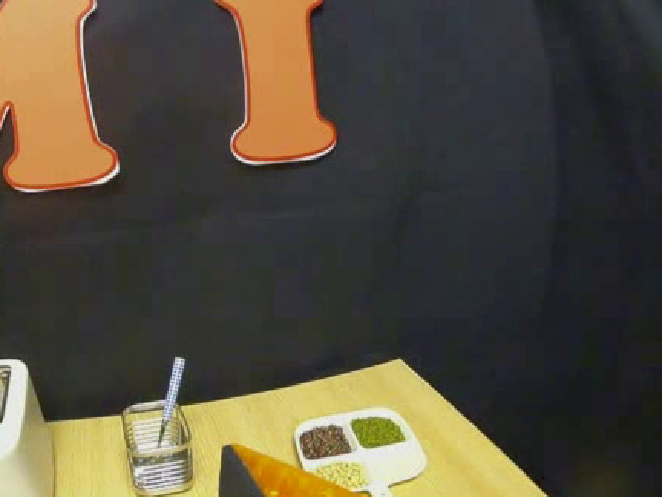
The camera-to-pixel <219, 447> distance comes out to 62.3 centimetres.
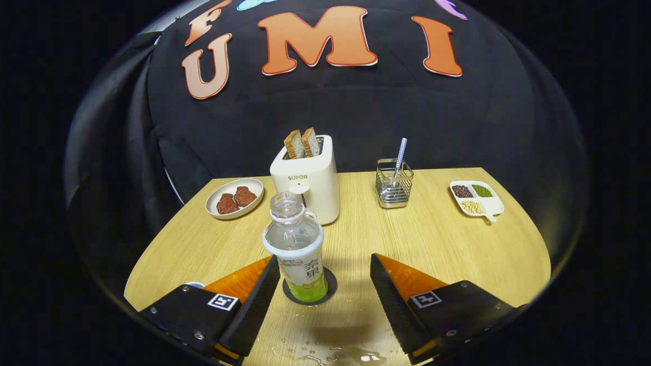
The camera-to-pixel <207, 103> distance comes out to 54.7 centimetres.
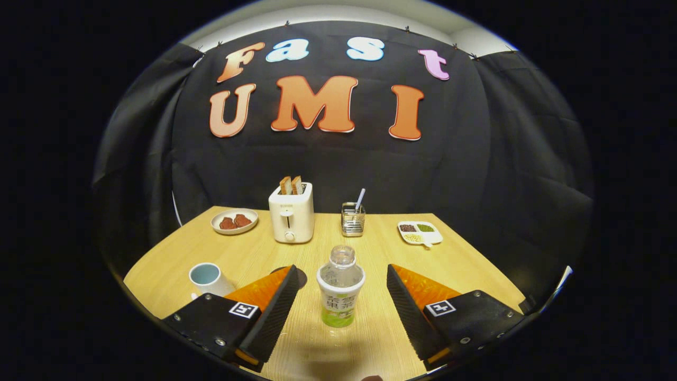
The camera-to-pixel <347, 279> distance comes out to 16.7 centimetres.
